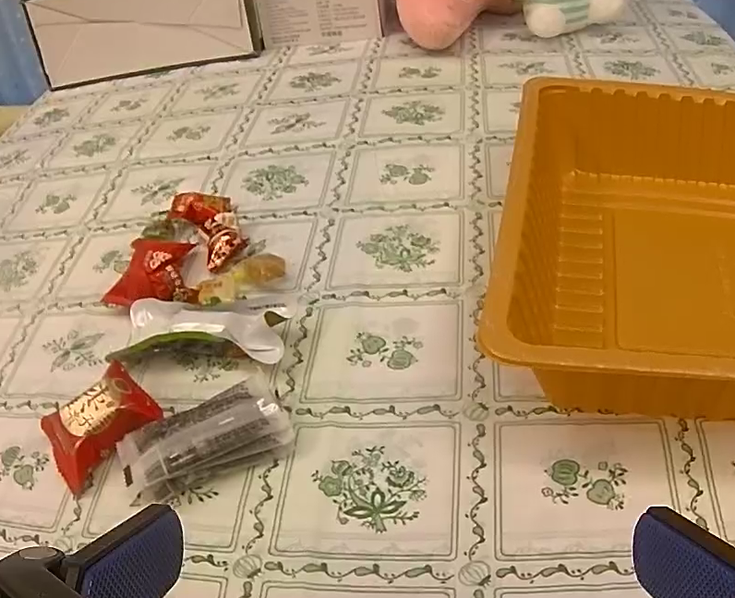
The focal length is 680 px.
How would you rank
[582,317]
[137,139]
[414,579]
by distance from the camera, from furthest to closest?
1. [137,139]
2. [582,317]
3. [414,579]

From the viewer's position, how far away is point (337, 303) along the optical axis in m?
0.417

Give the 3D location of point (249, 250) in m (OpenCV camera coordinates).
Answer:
(-0.081, -0.033, 0.471)

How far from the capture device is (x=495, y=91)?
591 mm

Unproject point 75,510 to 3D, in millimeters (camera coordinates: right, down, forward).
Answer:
(-155, 108, 330)

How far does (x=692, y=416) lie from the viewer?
0.312 m

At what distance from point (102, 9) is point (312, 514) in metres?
0.645

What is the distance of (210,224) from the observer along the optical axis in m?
0.474

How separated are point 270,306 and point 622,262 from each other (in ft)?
0.723

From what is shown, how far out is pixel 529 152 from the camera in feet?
1.305

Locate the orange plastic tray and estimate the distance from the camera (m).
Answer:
(687,134), 0.448 m

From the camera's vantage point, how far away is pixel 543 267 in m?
0.380

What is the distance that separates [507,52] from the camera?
0.656 meters

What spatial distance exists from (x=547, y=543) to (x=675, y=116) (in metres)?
0.319

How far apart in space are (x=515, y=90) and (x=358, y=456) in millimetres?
387

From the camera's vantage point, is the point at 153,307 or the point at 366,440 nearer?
the point at 366,440

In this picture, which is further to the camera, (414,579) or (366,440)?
(366,440)

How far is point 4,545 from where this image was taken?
1.044 ft
